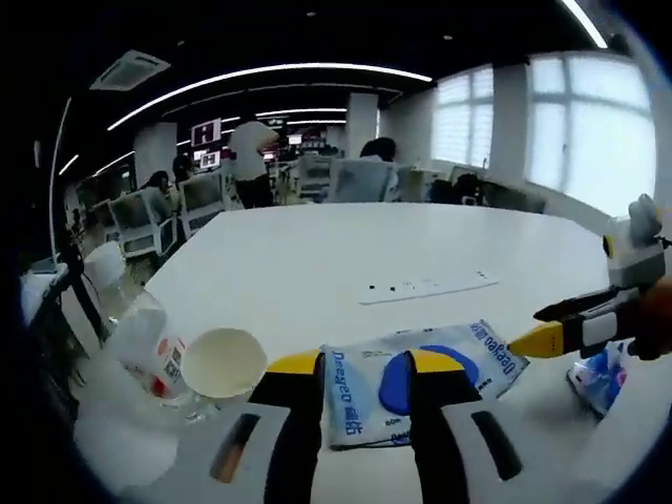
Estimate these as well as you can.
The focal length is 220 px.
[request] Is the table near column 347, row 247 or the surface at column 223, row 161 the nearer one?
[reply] Comparing the table near column 347, row 247 and the surface at column 223, row 161, the smaller distance from the camera belongs to the table near column 347, row 247.
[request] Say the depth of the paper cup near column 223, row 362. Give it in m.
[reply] The depth of the paper cup near column 223, row 362 is 0.13 m.
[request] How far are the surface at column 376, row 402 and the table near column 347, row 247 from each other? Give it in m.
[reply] The distance separating the surface at column 376, row 402 and the table near column 347, row 247 is roughly 0.36 m.
